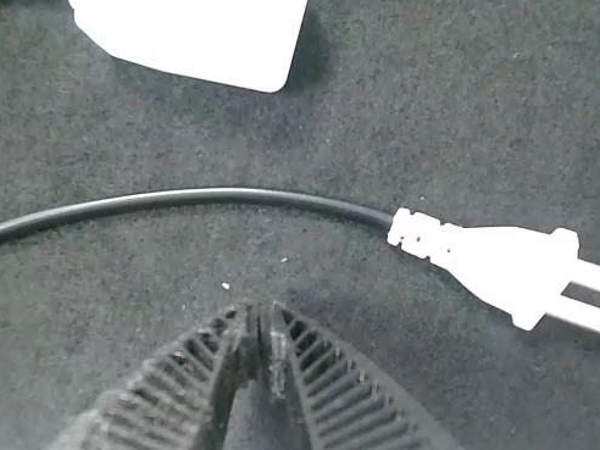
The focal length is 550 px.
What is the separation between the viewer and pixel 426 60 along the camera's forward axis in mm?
135

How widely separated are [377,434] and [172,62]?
0.309ft

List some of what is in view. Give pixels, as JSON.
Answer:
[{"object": "white socket", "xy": [195, 10]}]

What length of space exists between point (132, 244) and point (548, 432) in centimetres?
10.7

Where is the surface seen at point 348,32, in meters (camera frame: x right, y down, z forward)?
(0.012, -0.047, 0.136)

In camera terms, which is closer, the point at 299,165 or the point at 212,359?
the point at 212,359

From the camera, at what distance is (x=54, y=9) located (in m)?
0.139

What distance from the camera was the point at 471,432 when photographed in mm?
129

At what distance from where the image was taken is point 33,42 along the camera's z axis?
5.44 inches

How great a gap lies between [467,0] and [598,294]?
0.076 metres

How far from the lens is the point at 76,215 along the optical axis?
13.3 centimetres

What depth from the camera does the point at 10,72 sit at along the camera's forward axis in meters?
0.138

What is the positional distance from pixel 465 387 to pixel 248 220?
0.064 m

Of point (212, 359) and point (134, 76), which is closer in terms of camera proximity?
point (212, 359)

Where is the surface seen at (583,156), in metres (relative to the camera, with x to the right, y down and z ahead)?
(0.067, -0.016, 0.132)

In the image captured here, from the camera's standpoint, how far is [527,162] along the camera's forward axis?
0.435ft

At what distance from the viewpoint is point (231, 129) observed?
5.32 inches
